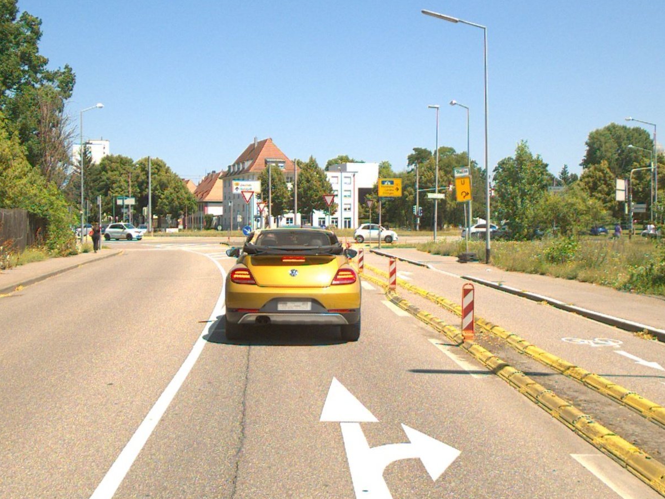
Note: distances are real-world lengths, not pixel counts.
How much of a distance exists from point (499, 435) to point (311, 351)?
169 inches

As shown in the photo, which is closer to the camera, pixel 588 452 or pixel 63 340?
pixel 588 452

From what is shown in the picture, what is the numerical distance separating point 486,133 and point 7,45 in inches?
1168

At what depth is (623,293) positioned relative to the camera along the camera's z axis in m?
18.6

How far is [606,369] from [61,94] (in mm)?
49100

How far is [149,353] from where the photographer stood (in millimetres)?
10771

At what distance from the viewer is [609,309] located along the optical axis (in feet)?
51.7

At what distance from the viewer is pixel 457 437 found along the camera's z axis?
661 cm

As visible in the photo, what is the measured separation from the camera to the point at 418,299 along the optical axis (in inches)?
714

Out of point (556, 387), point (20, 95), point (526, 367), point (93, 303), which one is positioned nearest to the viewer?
point (556, 387)

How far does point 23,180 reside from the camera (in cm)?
4243

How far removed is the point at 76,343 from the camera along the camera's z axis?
11.8 m

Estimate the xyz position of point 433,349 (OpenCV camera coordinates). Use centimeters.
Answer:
(124, 118, 1119)

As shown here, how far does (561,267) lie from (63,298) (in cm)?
1368

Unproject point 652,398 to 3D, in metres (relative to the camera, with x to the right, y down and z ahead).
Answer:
(2.88, 1.28, 8.28)

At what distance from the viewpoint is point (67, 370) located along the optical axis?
374 inches

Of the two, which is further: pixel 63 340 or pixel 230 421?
pixel 63 340

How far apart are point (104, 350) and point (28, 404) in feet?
10.7

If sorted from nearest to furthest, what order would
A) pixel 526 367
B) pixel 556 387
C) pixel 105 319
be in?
pixel 556 387, pixel 526 367, pixel 105 319

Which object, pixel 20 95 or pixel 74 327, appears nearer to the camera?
pixel 74 327

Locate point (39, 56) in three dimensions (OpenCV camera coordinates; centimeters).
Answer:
(-1743, -1088, 5228)

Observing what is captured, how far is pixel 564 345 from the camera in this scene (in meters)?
11.7

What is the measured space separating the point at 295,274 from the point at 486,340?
291 centimetres
